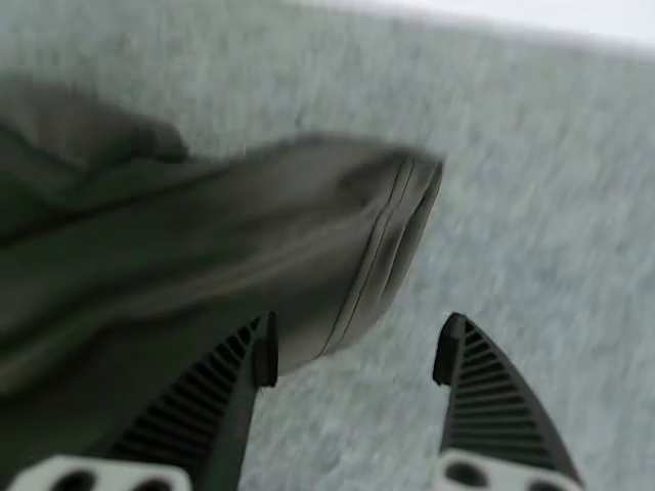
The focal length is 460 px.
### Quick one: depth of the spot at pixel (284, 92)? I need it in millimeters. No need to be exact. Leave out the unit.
305

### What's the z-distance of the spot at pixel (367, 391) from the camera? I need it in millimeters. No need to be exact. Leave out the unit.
252

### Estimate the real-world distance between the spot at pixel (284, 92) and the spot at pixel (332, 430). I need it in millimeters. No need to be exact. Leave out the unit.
211

